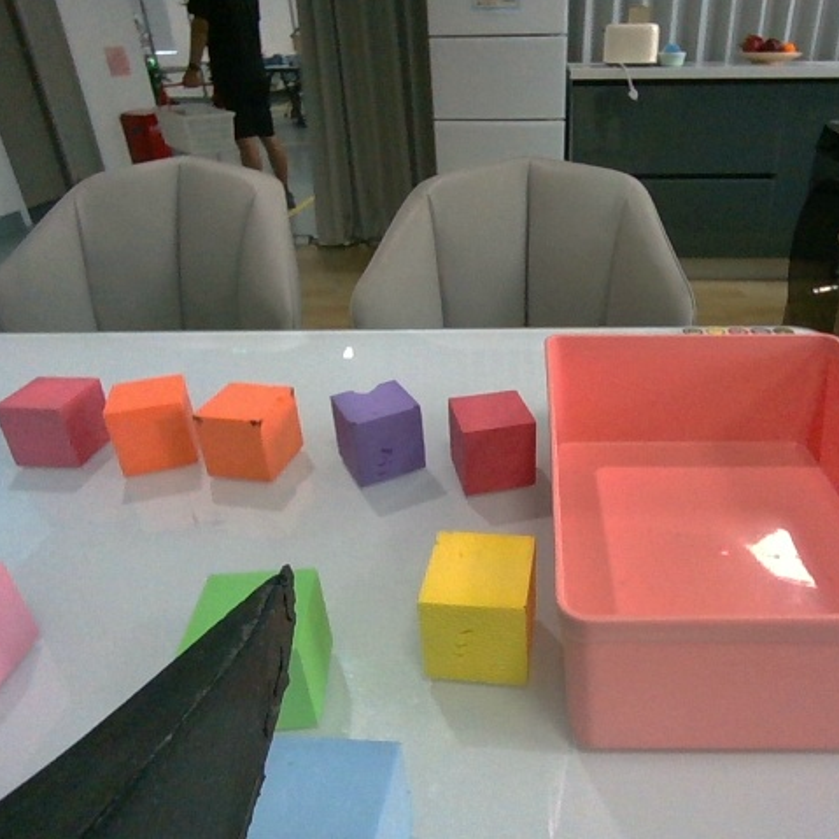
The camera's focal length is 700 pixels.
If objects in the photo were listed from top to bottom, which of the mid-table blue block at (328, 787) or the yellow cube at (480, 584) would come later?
The mid-table blue block.
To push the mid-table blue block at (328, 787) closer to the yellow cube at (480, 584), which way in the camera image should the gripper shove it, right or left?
Right.
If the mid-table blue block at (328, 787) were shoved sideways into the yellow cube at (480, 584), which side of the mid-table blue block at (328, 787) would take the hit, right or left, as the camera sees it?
Right.
